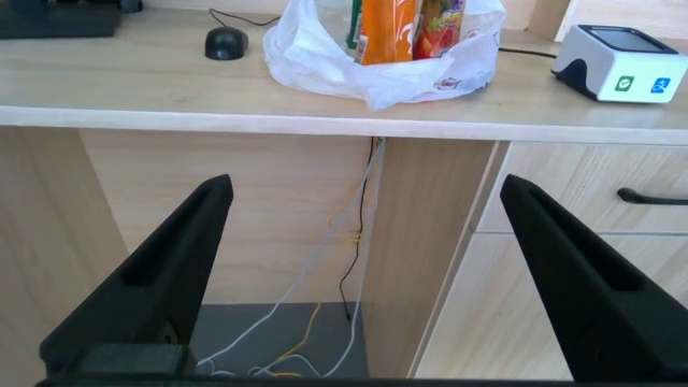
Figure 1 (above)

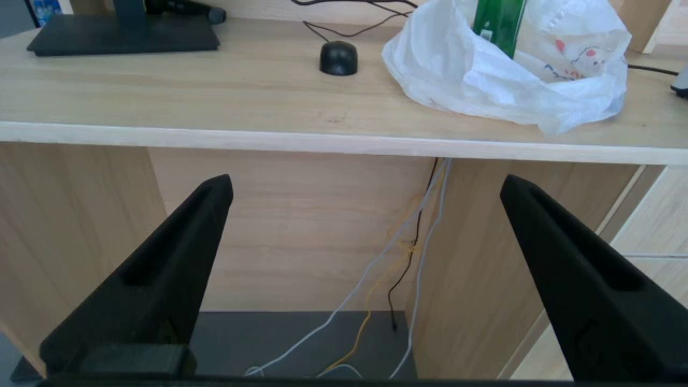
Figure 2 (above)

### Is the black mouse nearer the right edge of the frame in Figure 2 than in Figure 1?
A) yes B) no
A

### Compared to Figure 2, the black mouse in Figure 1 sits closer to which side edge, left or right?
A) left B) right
A

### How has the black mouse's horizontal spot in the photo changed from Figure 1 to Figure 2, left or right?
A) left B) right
B

